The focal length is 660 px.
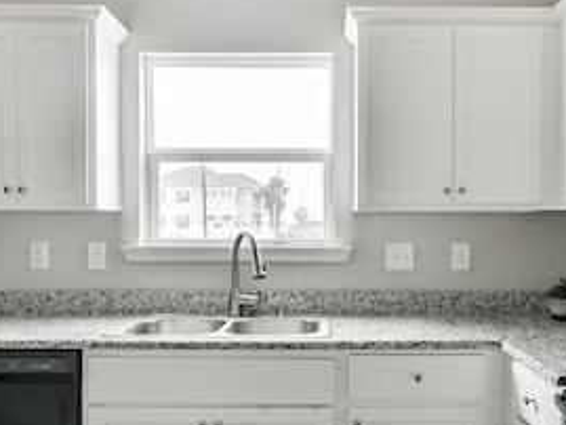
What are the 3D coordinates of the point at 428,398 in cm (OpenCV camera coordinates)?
(51, 66, 227)

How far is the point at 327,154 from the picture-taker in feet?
9.97

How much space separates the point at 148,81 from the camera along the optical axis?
3081 mm

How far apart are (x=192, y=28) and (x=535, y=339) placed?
77.9 inches

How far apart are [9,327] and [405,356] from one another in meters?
1.54

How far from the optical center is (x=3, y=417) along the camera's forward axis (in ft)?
7.62

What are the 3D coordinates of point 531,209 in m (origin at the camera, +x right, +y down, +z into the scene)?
(1.02, -0.01, 2.64)

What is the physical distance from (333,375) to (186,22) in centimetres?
173

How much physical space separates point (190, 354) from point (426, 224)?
1244 millimetres

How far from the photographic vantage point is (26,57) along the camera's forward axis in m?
2.69

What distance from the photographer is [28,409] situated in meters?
2.33

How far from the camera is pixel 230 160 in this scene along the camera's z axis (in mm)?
3071

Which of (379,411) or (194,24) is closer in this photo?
(379,411)

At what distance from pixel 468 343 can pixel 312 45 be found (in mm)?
1514

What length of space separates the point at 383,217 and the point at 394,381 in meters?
0.90

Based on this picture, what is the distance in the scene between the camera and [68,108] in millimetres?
2691

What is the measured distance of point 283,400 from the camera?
2.29 meters

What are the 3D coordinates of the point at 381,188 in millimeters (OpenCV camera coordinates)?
(405, -96, 2654)

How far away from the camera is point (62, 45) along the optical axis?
106 inches

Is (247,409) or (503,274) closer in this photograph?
(247,409)
